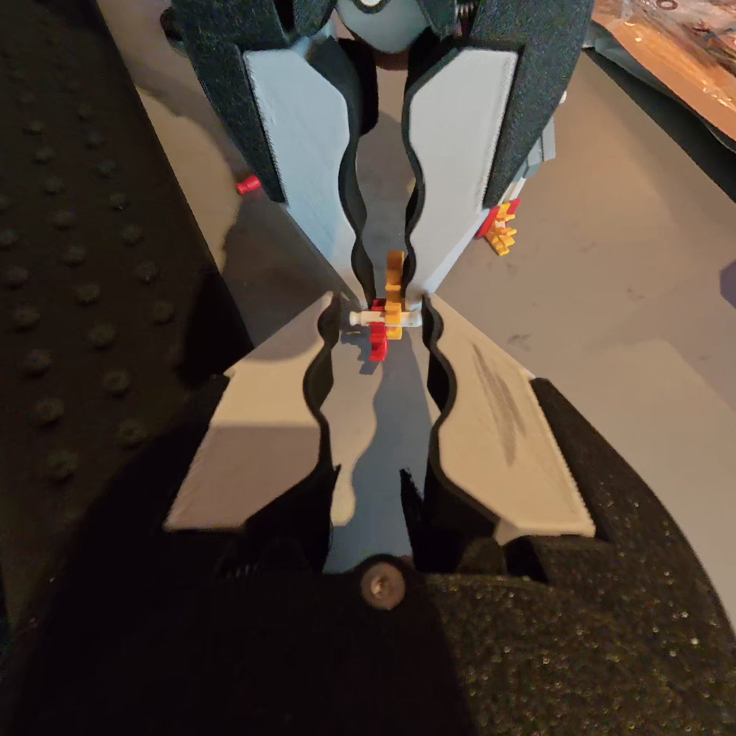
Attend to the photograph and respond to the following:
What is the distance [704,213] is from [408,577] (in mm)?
288

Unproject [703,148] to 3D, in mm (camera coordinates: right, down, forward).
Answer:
(228, -149, 240)

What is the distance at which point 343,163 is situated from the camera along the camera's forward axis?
11.1 centimetres

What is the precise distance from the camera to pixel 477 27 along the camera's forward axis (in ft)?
0.26

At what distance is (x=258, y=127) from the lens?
0.10m

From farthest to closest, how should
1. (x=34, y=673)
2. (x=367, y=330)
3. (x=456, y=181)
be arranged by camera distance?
(x=367, y=330)
(x=456, y=181)
(x=34, y=673)

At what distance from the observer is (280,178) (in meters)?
0.12

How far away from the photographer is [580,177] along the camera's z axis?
227 mm

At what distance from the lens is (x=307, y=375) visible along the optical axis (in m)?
0.10

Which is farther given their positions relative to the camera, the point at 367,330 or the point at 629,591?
the point at 367,330

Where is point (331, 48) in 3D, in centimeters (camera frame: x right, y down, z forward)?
(-0.9, -8.3, 9.5)

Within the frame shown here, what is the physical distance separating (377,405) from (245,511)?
0.358 feet

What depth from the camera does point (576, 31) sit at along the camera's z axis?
77mm

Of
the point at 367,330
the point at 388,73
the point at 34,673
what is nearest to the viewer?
the point at 34,673

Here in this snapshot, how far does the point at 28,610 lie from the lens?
0.423 ft

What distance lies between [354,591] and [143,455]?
49mm

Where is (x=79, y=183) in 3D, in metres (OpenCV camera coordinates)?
(-0.135, -0.088, 0.182)

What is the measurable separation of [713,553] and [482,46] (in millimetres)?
203

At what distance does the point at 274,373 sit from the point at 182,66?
267 millimetres

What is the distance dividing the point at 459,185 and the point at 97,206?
6.59 inches

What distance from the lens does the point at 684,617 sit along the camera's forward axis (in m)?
0.05

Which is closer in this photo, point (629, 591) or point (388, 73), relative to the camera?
point (629, 591)
